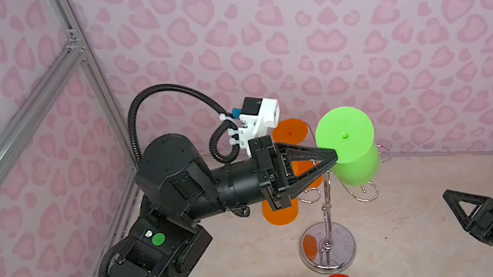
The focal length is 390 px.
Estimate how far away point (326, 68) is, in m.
1.041
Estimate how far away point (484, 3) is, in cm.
91.2
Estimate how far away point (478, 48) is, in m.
0.996
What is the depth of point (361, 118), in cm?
50.2
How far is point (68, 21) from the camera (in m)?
0.894
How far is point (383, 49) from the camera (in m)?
1.000
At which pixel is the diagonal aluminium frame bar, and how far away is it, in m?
(36, 105), 0.779 m
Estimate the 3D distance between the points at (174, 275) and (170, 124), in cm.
81.3
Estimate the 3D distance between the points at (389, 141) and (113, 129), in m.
0.821
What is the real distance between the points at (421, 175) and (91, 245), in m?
0.946
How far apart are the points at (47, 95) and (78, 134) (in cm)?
18.8
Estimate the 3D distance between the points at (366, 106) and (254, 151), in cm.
72.7
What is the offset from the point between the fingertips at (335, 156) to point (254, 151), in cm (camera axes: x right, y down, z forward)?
-9.8, -0.3, -4.4
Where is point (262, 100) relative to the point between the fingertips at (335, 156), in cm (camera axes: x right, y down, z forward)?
-9.5, -7.6, 1.9
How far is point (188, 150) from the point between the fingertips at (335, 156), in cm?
18.4
